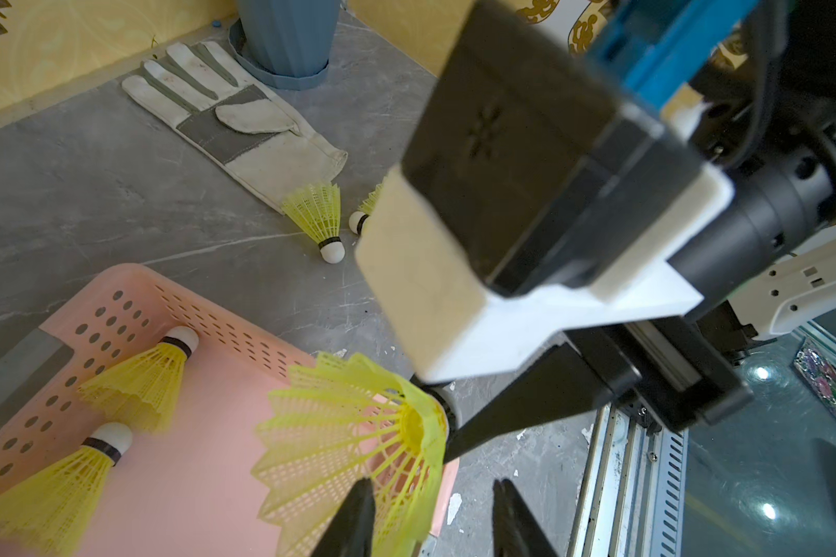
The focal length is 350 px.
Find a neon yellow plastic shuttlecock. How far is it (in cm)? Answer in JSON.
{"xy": [39, 513], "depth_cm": 21.2}
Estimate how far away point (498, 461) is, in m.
0.373
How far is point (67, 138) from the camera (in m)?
0.365
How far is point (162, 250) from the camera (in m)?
0.348
